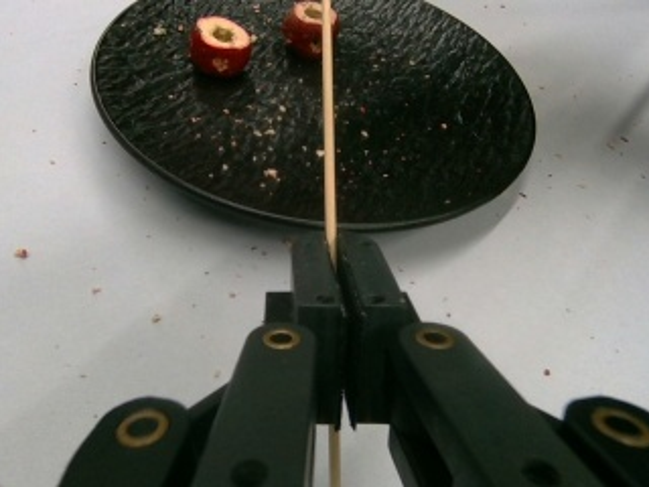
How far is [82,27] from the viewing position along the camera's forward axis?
24.0 centimetres

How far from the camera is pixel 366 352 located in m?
0.078

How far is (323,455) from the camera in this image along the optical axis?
12.8 cm

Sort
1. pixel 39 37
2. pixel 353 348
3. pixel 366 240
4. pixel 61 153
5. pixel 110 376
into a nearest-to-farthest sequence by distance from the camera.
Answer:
1. pixel 353 348
2. pixel 366 240
3. pixel 110 376
4. pixel 61 153
5. pixel 39 37

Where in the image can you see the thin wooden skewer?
(325, 122)

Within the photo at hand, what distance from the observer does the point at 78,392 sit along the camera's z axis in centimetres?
12.5

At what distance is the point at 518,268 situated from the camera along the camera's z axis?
0.608 ft

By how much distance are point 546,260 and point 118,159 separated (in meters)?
0.186

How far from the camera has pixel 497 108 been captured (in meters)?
0.222

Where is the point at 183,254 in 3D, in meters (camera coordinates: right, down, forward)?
(-0.053, 0.004, 0.161)

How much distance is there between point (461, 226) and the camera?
19.5 centimetres

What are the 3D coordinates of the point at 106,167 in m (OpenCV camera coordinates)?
(-0.093, -0.032, 0.180)

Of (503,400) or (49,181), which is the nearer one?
(503,400)

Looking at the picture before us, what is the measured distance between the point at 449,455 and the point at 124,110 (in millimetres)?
172

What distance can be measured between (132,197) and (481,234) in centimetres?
14.7

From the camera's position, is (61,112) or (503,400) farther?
(61,112)

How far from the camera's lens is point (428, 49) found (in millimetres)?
255

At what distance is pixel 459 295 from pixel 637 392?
0.214 ft
